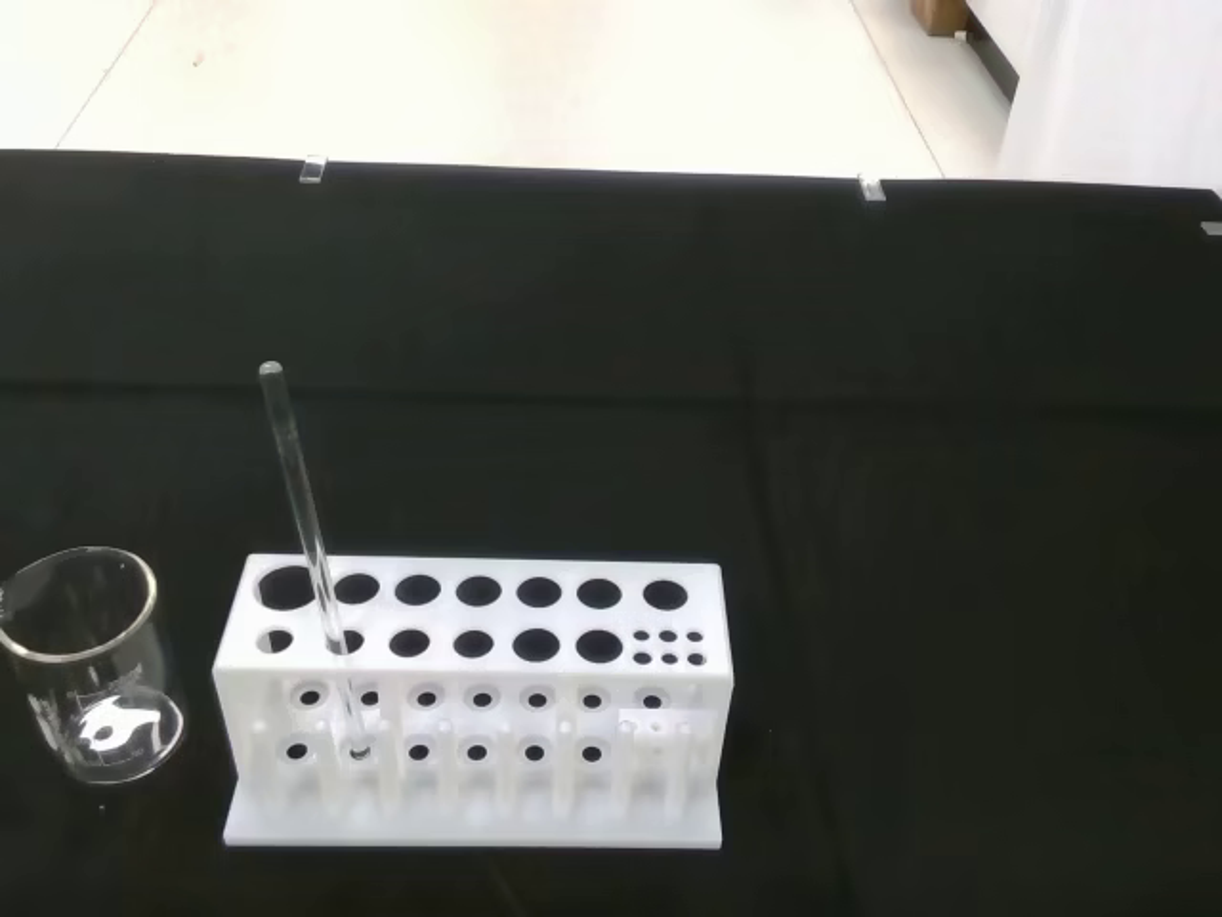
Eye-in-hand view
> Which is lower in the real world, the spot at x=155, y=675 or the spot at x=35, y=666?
The spot at x=155, y=675
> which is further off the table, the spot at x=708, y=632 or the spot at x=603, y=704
The spot at x=708, y=632
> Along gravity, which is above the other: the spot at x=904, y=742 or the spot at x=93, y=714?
The spot at x=93, y=714
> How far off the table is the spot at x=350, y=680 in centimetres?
7.5 centimetres
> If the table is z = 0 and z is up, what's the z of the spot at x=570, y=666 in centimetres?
8.7 centimetres
